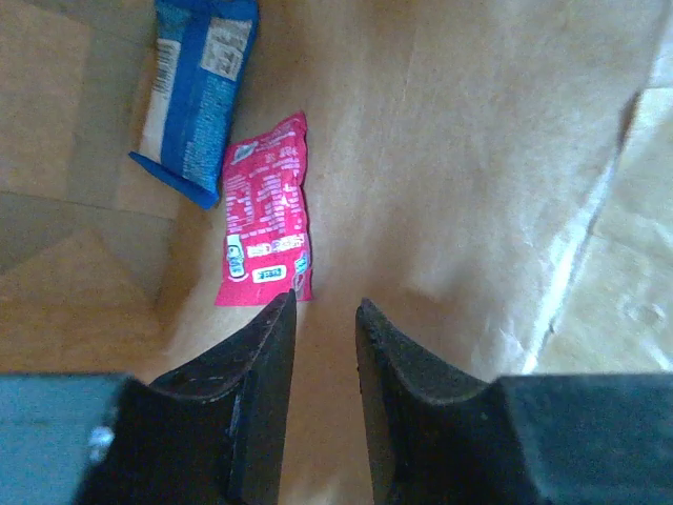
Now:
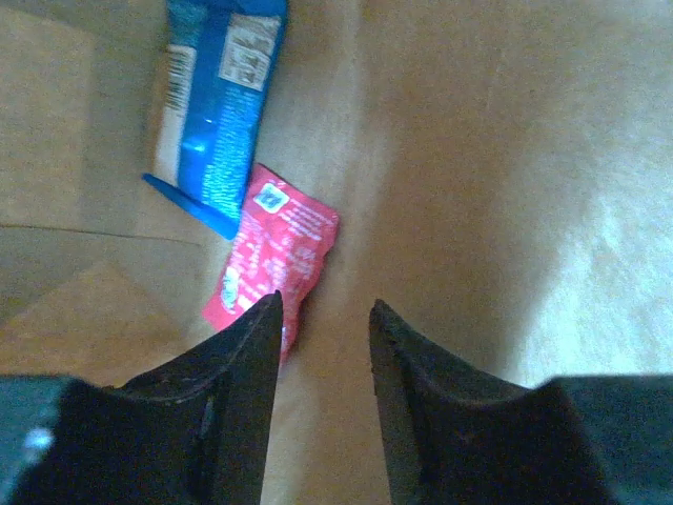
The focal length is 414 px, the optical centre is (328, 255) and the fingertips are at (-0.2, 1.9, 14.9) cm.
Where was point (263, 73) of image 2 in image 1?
[237, 66]
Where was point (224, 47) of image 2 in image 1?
[205, 43]
